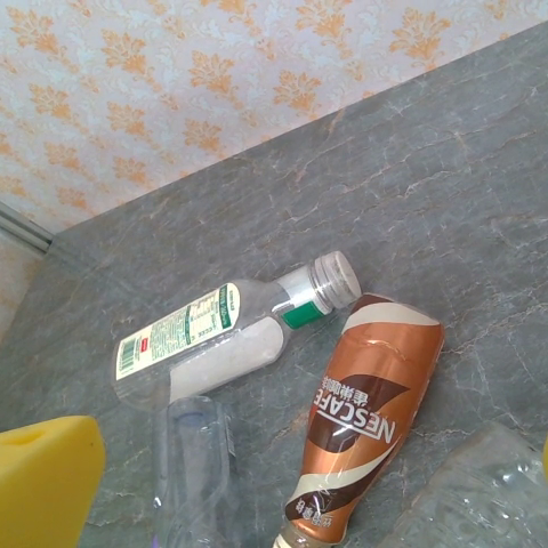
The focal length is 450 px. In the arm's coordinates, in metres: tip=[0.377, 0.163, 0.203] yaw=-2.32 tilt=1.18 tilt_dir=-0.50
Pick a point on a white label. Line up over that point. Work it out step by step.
White label: pixel (209, 316)
Where the gripper would land: (487, 520)
Gap right in the picture ≈ -0.168 m
Gap up in the picture ≈ 0.144 m
Picture right, in the arm's axes = (cos(yaw), sin(yaw)) = (cos(-2.32), sin(-2.32)) = (-0.681, -0.732)
Picture up, in the arm's axes = (-sin(yaw), cos(yaw)) = (0.732, -0.681)
Move = gap right × picture right + gap up × picture up = -0.168 × (-0.681, -0.732) + 0.144 × (0.732, -0.681) = (0.220, 0.025) m
Goal = tip + move = (0.377, 0.163) + (0.220, 0.025) = (0.597, 0.188) m
Length of the move = √(0.220² + 0.025²) = 0.221 m
Lined up to begin with (within 0.02 m)? 0.221 ≥ 0.02, so no
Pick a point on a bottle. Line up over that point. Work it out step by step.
Bottle: pixel (379, 371)
Where the gripper would land: (487, 520)
Gap right in the picture ≈ -0.042 m
Gap up in the picture ≈ 0.074 m
Picture right, in the arm's axes = (cos(yaw), sin(yaw)) = (cos(-2.32), sin(-2.32)) = (-0.681, -0.732)
Picture up, in the arm's axes = (-sin(yaw), cos(yaw)) = (0.732, -0.681)
Move = gap right × picture right + gap up × picture up = -0.042 × (-0.681, -0.732) + 0.074 × (0.732, -0.681) = (0.083, -0.020) m
Goal = tip + move = (0.377, 0.163) + (0.083, -0.020) = (0.460, 0.143) m
Length of the move = √(0.083² + (-0.020)²) = 0.085 m
Lined up to begin with (within 0.02 m)? 0.085 ≥ 0.02, so no
